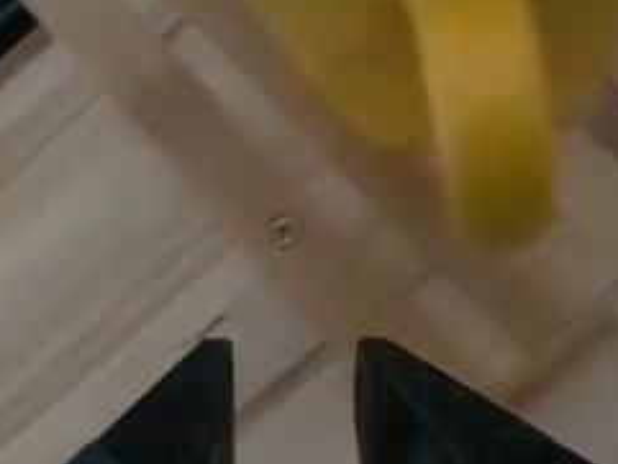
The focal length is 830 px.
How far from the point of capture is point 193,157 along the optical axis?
8.08 inches

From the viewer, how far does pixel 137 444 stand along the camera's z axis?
2.87 inches

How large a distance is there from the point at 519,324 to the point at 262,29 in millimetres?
97

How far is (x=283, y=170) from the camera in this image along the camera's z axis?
0.652 feet

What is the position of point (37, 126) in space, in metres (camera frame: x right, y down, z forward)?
(-0.142, -0.055, 0.420)

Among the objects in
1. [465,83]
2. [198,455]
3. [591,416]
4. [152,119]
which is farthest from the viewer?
[591,416]

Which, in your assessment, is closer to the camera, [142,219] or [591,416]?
[591,416]

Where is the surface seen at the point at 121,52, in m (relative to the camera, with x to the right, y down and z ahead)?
(-0.051, -0.048, 0.220)

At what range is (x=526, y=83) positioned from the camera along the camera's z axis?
0.366ft

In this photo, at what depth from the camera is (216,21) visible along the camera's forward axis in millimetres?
216

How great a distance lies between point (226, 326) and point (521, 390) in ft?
0.409

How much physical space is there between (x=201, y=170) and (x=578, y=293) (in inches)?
3.56

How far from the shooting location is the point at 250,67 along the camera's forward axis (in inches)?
8.25

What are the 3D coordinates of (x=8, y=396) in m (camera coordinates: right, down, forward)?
(-0.141, 0.077, 0.378)

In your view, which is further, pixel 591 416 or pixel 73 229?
pixel 73 229

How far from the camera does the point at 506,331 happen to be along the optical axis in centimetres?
17.5

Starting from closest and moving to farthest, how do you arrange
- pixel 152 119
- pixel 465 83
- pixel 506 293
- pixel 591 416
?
pixel 465 83, pixel 506 293, pixel 152 119, pixel 591 416

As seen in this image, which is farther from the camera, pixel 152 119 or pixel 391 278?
pixel 152 119

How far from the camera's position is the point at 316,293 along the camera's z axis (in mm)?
187

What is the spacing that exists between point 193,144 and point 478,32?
106 mm

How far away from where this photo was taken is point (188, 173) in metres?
0.204

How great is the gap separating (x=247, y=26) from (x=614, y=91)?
0.089 metres

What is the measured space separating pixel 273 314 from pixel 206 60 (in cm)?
16.5
